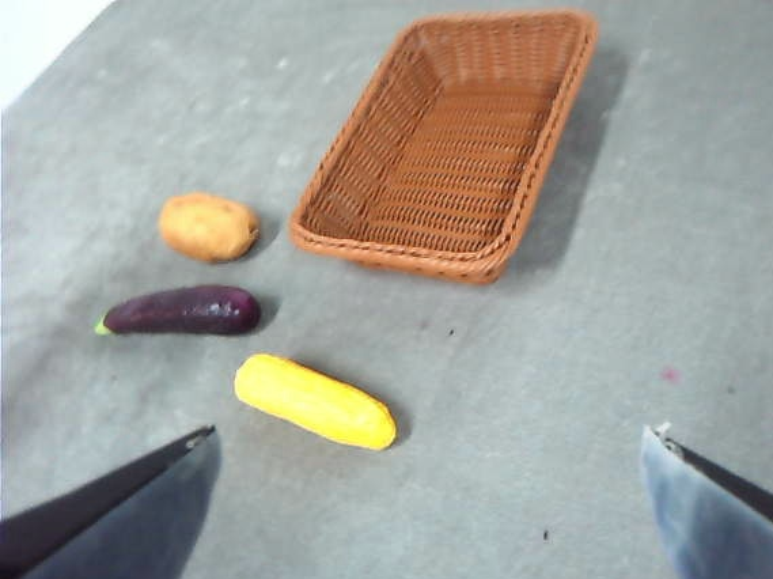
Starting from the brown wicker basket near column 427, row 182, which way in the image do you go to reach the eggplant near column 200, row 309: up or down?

down

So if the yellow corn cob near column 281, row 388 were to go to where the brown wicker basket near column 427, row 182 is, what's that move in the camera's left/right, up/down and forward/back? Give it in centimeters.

right: 9.7 cm / up: 17.1 cm / forward: 12.5 cm

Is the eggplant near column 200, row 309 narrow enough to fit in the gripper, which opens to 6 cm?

yep

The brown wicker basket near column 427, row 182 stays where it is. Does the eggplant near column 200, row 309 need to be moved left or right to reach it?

right

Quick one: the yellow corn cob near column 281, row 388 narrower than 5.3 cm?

yep

